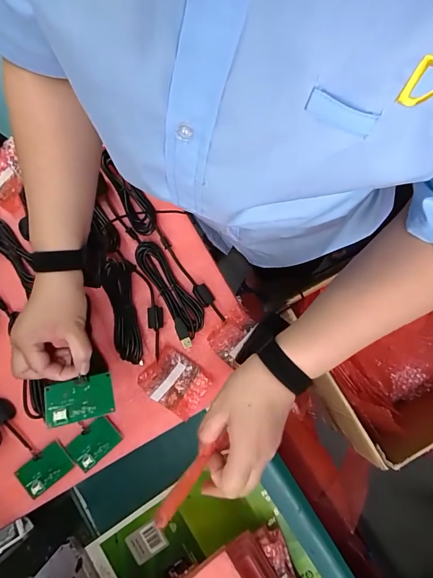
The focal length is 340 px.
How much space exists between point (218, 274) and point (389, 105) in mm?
355

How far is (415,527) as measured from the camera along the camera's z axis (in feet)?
4.161

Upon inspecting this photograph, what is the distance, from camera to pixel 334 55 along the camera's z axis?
15.4 cm

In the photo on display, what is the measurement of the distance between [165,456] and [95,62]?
1.727 ft

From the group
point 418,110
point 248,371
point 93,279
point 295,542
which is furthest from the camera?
point 295,542

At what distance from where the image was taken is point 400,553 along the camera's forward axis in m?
1.239

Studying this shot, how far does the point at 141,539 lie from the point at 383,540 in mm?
1200

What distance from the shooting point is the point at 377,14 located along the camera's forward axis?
0.458 ft

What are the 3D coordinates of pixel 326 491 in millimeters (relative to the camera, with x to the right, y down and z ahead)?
(242, 445, 754)

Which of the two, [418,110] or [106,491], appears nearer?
[418,110]

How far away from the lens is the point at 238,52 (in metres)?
0.173

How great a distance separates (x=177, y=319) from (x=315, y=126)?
34.0 centimetres

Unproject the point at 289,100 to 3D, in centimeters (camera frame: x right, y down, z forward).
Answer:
(3.8, -9.6, 17.4)

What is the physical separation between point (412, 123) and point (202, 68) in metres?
0.111

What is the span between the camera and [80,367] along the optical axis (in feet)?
1.233

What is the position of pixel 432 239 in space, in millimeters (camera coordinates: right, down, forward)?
(174, -40, 276)

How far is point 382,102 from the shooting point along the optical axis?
0.160m

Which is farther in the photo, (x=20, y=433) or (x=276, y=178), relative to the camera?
(x=20, y=433)

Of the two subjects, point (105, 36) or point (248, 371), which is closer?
point (105, 36)

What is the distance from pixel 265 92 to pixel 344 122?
0.043m

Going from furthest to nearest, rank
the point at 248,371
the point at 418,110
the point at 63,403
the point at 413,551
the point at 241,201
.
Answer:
1. the point at 413,551
2. the point at 63,403
3. the point at 248,371
4. the point at 241,201
5. the point at 418,110

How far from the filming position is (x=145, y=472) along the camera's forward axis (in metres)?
0.543

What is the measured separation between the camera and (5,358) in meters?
0.484
